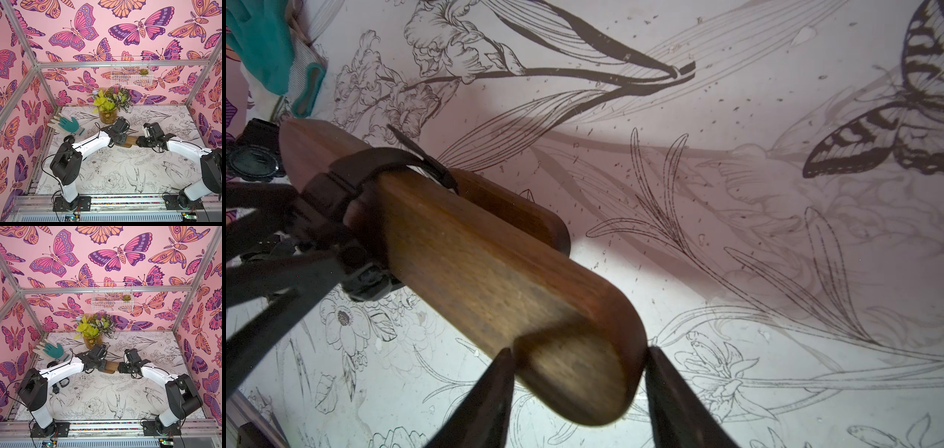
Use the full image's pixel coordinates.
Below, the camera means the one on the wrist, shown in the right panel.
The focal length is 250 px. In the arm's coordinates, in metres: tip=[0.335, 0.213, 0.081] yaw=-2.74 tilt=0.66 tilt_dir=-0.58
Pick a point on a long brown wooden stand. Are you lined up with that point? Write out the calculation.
Long brown wooden stand: at (479, 252)
Going straight down, the gripper lands at: (579, 363)
Gap right in the image ≈ -0.034 m
Gap up in the image ≈ 0.040 m
Image right, in the arm's axes = (cos(yaw), sin(yaw)) = (cos(-2.74), sin(-2.74)) = (-0.920, -0.391)
Image up, in the arm's axes = (-sin(yaw), cos(yaw)) = (0.391, -0.920)
Move = gap right × image right + gap up × image up = -0.034 × (-0.920, -0.391) + 0.040 × (0.391, -0.920) = (0.047, -0.024) m
Target = tip + move = (0.335, 0.213) + (0.047, -0.024) = (0.382, 0.189) m
Distance to move = √(0.047² + (-0.024)²) = 0.053 m
Lined up (within 0.02 m)? 0.053 ≥ 0.02, so no
